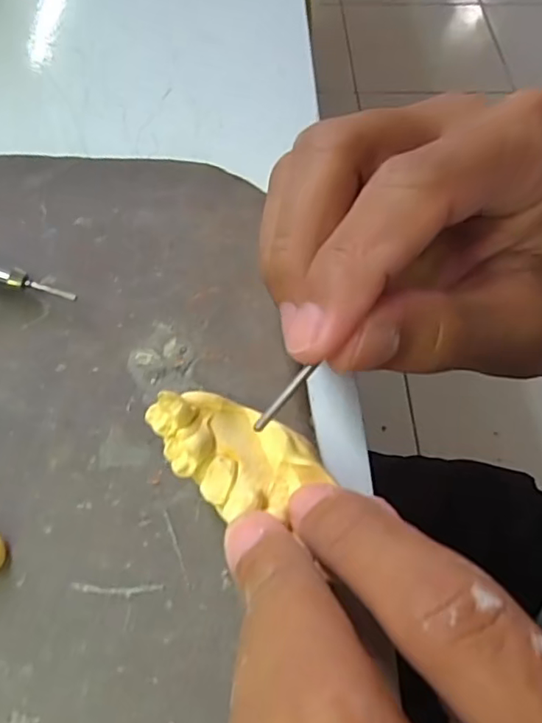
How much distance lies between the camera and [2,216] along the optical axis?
0.185 meters

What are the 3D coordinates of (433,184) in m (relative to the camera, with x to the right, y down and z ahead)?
(0.032, -0.037, 0.122)

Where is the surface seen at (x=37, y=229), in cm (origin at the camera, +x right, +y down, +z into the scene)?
(-8.3, -4.6, 18.4)

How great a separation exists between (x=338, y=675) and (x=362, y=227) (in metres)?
0.083

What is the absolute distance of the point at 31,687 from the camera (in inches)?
4.78

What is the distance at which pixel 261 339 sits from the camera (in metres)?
0.174

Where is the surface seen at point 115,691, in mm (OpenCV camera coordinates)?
(-36, 74, 124)

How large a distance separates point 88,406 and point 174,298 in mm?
45

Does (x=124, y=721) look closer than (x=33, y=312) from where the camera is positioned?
Yes

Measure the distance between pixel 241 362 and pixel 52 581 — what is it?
0.079 metres

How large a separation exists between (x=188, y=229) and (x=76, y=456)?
0.088 metres

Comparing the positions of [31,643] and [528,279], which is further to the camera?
[528,279]

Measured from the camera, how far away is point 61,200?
0.627 feet

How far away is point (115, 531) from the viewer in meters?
0.140

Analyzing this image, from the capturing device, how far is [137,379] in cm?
16.2

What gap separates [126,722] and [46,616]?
2.9 cm

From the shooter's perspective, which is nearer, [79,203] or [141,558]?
[141,558]

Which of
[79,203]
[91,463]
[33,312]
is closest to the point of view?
[91,463]

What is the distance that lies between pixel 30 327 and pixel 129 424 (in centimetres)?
4.7

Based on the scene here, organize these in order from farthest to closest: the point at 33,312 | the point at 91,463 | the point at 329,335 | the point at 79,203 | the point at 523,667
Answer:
the point at 79,203 > the point at 33,312 > the point at 91,463 > the point at 329,335 > the point at 523,667

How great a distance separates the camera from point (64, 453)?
148mm

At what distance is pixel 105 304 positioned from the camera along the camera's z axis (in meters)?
0.173

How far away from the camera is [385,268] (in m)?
0.120
